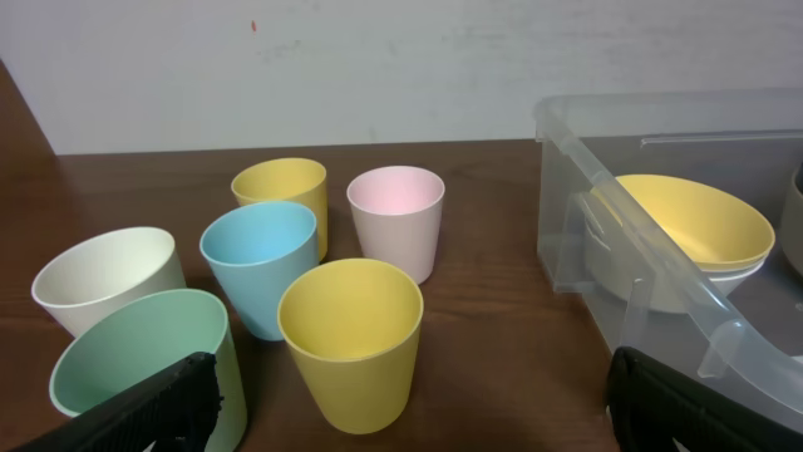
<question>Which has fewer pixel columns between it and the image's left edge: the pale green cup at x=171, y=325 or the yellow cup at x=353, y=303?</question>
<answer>The pale green cup.</answer>
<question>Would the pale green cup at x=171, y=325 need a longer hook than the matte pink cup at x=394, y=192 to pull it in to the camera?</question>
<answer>No.</answer>
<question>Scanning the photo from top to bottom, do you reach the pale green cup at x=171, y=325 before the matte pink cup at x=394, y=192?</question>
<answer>No.</answer>
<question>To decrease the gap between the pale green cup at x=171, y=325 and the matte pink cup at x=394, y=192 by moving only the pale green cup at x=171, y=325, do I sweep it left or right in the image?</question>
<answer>Right.</answer>
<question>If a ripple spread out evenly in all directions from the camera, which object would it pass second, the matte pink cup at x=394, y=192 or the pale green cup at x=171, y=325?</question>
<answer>The matte pink cup.</answer>
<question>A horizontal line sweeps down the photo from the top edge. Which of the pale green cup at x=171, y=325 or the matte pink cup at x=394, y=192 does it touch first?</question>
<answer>The matte pink cup.</answer>
